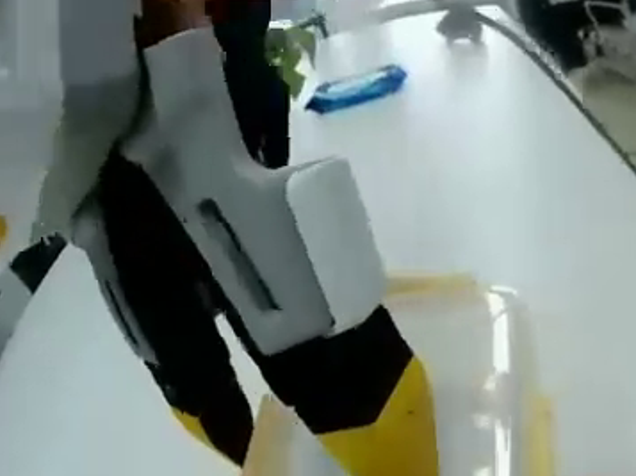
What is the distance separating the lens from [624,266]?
0.650 feet

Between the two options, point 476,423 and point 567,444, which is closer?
point 567,444

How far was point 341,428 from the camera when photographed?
7.6cm

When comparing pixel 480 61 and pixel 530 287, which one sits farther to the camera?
pixel 480 61

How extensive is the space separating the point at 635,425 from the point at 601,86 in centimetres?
294.8

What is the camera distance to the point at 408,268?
0.281 metres

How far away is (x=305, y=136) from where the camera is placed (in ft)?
1.961

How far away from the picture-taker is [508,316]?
0.212 metres

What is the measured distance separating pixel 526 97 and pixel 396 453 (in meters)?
0.527

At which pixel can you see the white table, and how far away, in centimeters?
(446, 184), 34.7 centimeters

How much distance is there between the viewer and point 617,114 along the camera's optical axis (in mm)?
1712

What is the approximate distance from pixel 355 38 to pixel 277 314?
156.9 cm

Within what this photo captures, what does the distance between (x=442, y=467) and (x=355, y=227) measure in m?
0.157

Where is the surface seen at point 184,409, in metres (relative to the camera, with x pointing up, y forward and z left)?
(-0.058, 0.123, 0.052)

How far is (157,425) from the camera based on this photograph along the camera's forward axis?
269 millimetres

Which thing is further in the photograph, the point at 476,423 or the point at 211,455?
the point at 211,455

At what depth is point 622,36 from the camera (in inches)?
75.80

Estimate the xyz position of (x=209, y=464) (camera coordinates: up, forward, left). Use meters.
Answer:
(-0.147, 0.221, 0.085)
